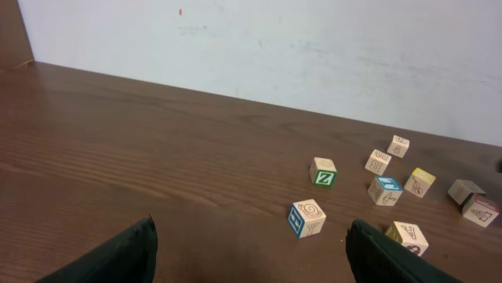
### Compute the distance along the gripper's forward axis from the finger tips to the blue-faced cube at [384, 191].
21.4cm

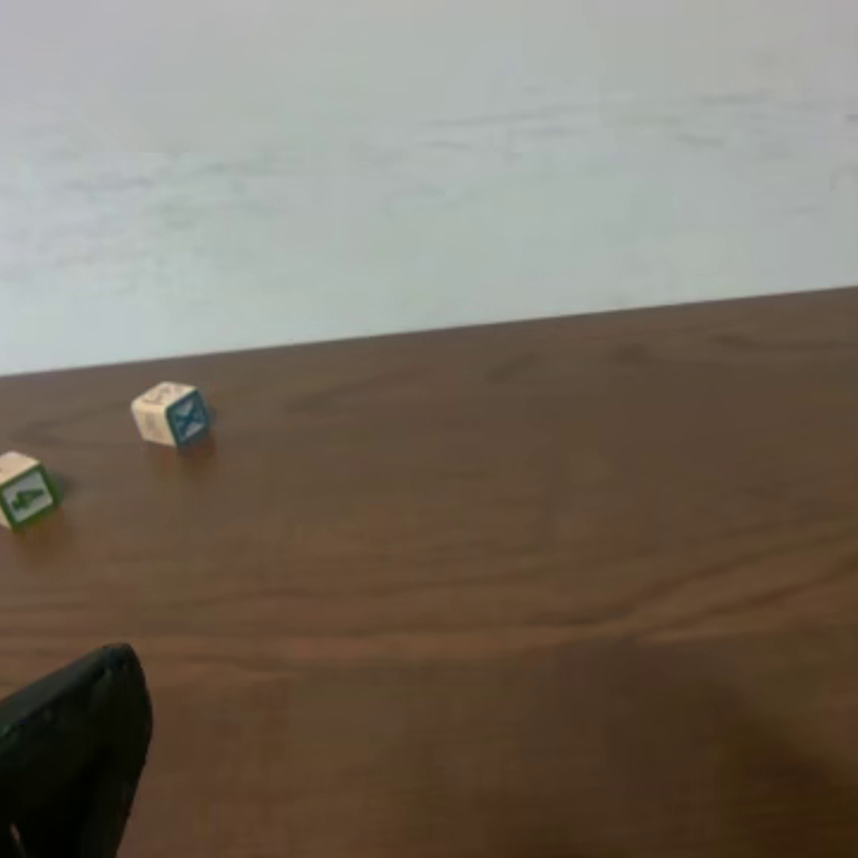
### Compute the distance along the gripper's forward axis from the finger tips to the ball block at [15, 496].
30.5cm

